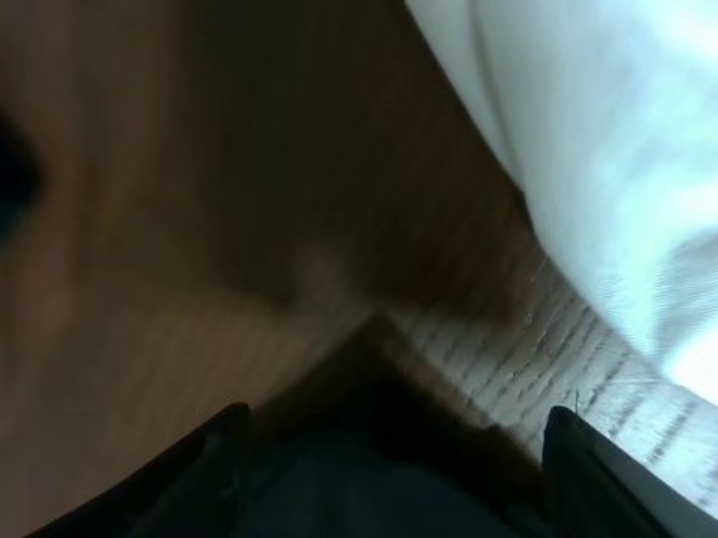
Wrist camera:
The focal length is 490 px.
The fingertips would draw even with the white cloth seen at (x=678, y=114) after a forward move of 2.2 cm.
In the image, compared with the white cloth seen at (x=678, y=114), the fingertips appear lower.
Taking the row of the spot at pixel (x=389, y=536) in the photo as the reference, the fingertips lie above it.
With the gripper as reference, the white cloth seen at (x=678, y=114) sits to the right.
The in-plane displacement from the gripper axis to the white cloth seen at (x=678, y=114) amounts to 5.2 cm to the right and 6.0 cm up.
